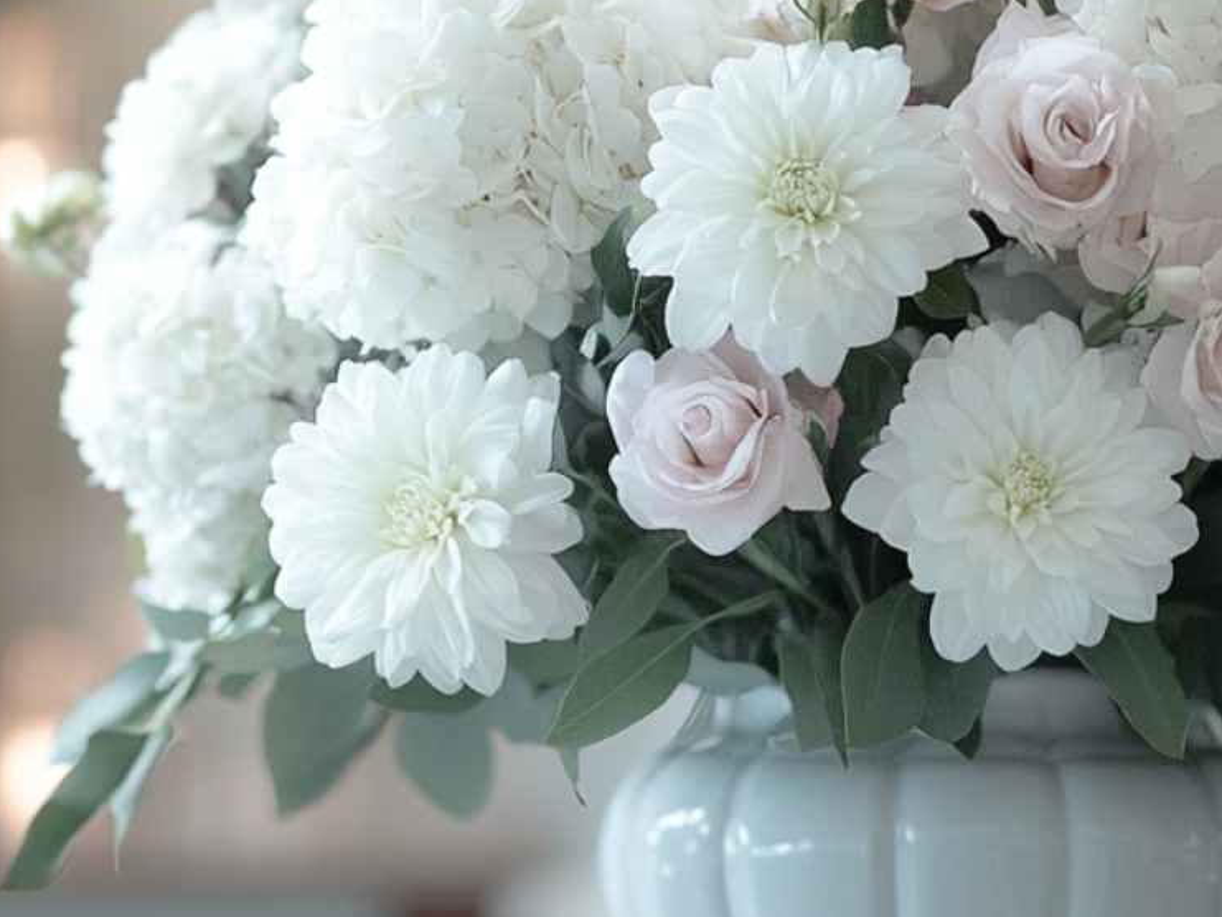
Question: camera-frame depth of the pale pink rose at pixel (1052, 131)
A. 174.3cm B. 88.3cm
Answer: B

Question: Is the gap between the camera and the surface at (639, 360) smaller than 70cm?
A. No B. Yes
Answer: A

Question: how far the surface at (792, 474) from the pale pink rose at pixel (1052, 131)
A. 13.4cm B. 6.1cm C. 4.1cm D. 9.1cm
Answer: D

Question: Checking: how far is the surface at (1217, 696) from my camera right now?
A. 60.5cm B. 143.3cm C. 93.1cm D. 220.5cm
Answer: C

